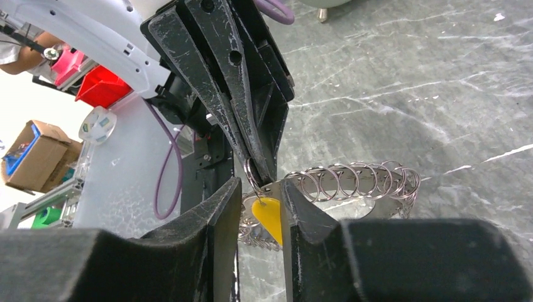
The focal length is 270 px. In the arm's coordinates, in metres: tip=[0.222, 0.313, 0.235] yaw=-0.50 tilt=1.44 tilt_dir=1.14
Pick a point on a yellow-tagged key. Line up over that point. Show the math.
Yellow-tagged key: at (265, 207)
Going straight down, the gripper lands at: (363, 254)
Error right in the image: about -0.006 m
Error up in the image: about -0.009 m (measured parallel to the ground, though from here the point appears above the landing spot)
Image right, in the arm's axes = (cos(yaw), sin(yaw)) = (cos(-0.50), sin(-0.50)) = (0.878, -0.479)
Image up, in the arm's axes = (-sin(yaw), cos(yaw)) = (0.479, 0.878)
Move = error right * image right + error up * image up = -0.006 * (0.878, -0.479) + (-0.009) * (0.479, 0.878) = (-0.010, -0.005) m
Target = tip + move = (0.222, 0.313) + (-0.010, -0.005) = (0.212, 0.308) m
Length of the move = sqrt((-0.010)^2 + (-0.005)^2) = 0.011 m
Already lined up (within 0.02 m)? 0.011 < 0.02, so yes
